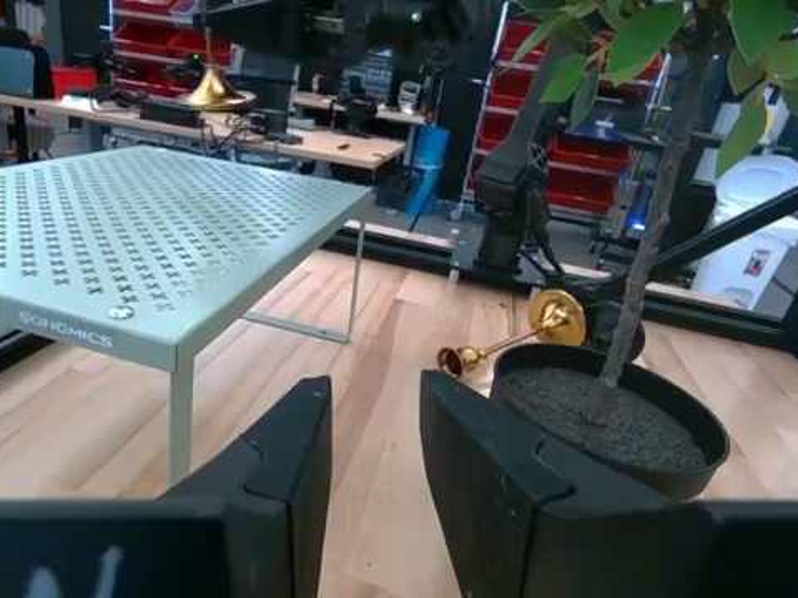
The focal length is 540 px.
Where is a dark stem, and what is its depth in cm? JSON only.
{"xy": [685, 108], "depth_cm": 23.5}
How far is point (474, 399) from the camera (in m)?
0.090
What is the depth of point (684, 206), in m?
3.463
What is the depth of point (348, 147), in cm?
219.3
